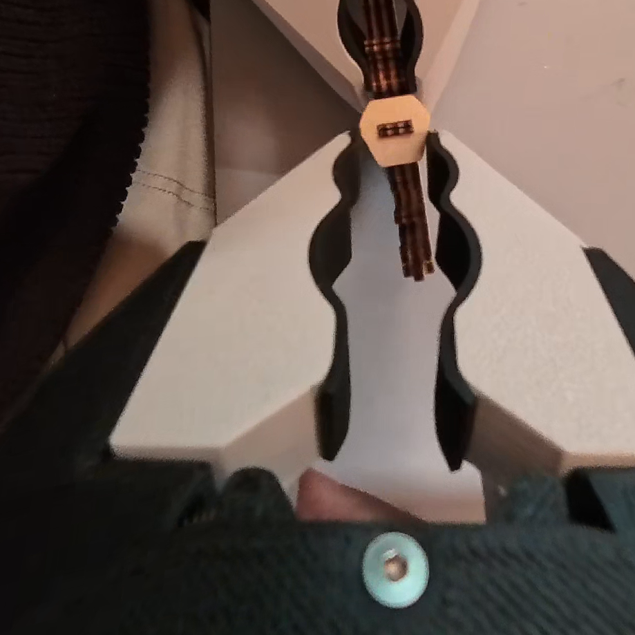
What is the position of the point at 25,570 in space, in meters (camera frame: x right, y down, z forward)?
(-0.027, 0.022, 0.065)

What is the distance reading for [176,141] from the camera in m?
0.259

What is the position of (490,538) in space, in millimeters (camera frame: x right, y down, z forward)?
(17, 20, 57)

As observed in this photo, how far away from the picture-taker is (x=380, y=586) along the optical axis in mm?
57

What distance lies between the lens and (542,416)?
0.069 meters

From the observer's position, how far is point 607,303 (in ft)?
0.259

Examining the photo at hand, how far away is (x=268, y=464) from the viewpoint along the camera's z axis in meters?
0.075

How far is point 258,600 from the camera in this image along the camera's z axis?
5.6cm

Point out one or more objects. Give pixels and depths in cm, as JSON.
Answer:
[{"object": "rod", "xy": [413, 225], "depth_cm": 15.1}, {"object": "plate", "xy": [394, 132], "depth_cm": 14.0}]

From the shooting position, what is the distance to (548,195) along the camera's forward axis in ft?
0.576

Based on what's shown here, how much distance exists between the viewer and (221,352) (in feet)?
0.265
